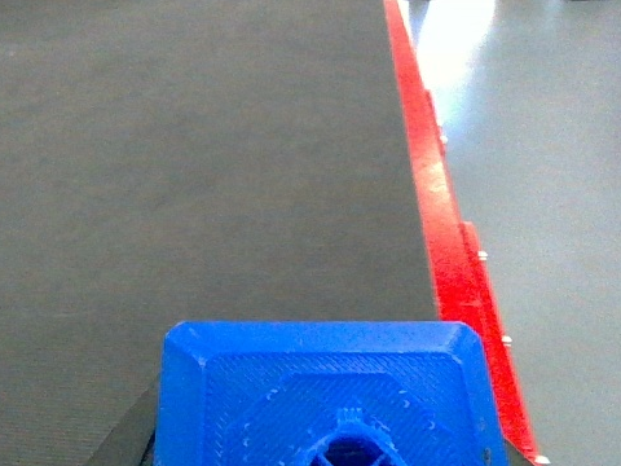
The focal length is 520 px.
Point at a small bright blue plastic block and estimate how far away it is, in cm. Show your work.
Pixel: (347, 440)
Edge pixels: (157, 440), (502, 440)
Span in the image = 502 - 157 = 345 px
Actual span ≈ 4.4 cm
Distance from the camera = focal length × actual span / span in the image = 520 × 4.4 / 345 = 6.6 cm
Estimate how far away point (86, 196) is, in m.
0.515
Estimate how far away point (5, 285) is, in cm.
41.5
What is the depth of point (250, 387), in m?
0.065
